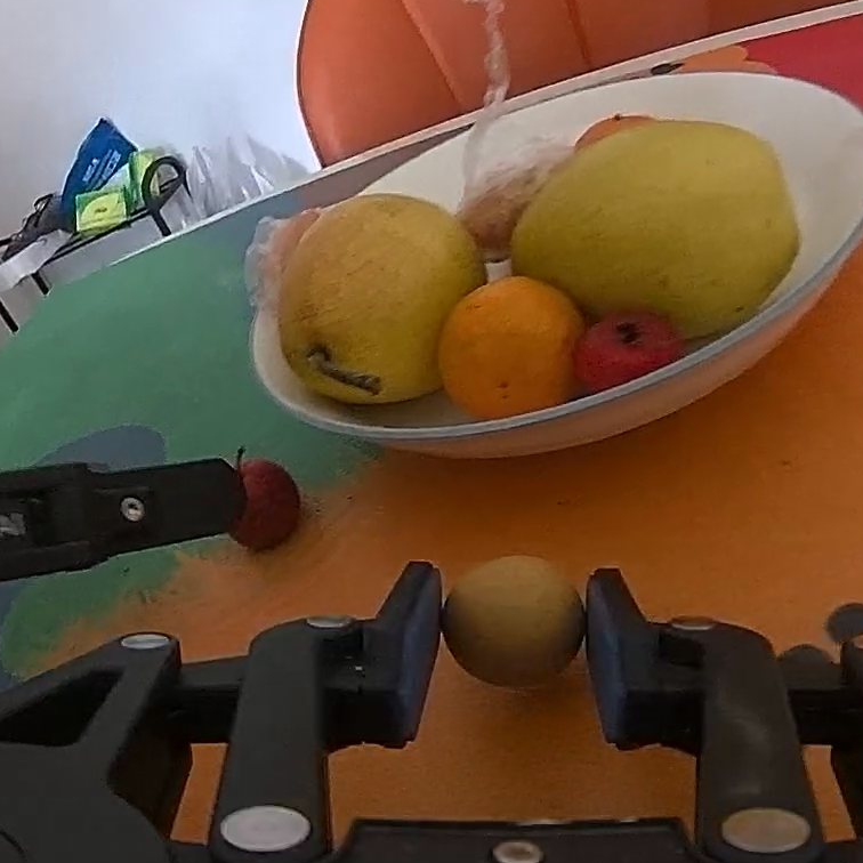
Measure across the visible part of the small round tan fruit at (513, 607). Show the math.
Real size ≈ 2.1 cm
Edges: (513, 555), (513, 688)
Apparent size = 688 - 555 = 133 px
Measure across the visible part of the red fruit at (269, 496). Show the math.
Real size ≈ 2.7 cm
Edges: (263, 553), (274, 462)
Apparent size = sqrt((274 - 263)^2 + (553 - 462)^2) = 92 px
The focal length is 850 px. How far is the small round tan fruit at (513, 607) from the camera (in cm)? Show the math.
Distance from the camera = focal length * real size / apparent size = 850 * 2.1 / 133 = 13.4 cm
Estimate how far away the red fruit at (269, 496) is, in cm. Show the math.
Distance from the camera = focal length * real size / apparent size = 850 * 2.7 / 92 = 24.9 cm
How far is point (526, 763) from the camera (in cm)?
15.9
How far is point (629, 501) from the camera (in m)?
0.207
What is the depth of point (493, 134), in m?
0.337
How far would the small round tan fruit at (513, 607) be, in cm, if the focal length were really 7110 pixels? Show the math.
Distance from the camera = focal length * real size / apparent size = 7110 * 2.1 / 133 = 112.3 cm
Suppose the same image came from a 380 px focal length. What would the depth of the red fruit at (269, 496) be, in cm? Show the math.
Distance from the camera = focal length * real size / apparent size = 380 * 2.7 / 92 = 11.2 cm
